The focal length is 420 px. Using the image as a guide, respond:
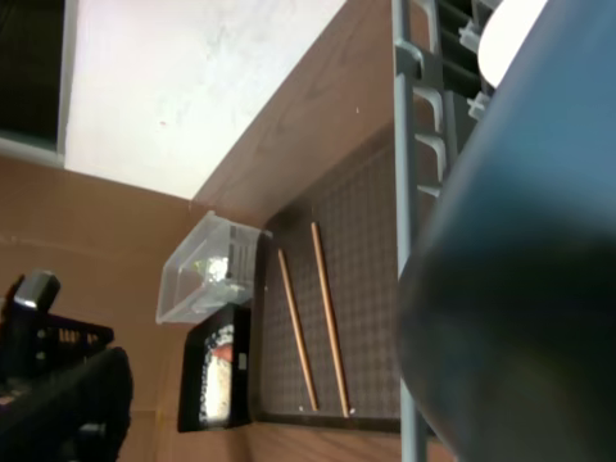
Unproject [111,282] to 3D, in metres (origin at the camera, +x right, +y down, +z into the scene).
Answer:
(-0.519, 0.137, 1.106)

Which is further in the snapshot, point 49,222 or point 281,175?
point 49,222

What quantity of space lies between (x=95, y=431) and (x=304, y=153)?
573mm

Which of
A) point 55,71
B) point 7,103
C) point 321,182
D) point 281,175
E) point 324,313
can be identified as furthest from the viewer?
point 7,103

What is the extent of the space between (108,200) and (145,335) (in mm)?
383

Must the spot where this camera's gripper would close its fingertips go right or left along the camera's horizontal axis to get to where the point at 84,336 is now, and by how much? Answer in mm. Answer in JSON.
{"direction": "left", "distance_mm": 224}

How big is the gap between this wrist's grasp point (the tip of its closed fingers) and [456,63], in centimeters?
30.3

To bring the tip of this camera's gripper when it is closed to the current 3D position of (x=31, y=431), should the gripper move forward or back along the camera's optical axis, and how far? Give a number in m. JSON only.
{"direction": "back", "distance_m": 0.031}

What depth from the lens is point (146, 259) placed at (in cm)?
116.3

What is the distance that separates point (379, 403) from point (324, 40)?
1.767ft

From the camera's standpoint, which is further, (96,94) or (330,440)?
(96,94)

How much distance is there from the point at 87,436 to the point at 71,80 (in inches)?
36.30

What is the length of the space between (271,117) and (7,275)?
2.478 ft

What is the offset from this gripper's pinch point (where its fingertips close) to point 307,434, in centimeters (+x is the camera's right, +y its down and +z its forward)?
(-0.2, 19.4, 37.2)

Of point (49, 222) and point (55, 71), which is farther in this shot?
point (49, 222)

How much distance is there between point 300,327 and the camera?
52.9 centimetres

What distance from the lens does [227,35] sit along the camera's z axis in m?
0.690

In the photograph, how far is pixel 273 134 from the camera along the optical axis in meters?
0.761

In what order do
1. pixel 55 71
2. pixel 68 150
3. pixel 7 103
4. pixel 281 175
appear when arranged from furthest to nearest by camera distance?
pixel 68 150, pixel 7 103, pixel 55 71, pixel 281 175

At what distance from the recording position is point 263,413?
56.7 centimetres

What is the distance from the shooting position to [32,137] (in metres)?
1.061

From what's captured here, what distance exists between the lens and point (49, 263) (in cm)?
105.1

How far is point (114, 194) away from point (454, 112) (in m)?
1.079

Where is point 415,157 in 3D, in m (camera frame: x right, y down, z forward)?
(0.070, -0.048, 0.271)

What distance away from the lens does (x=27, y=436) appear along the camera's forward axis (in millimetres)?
63

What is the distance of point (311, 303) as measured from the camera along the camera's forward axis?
0.520 m

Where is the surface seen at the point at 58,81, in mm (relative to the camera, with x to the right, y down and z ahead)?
(-519, -311, 868)
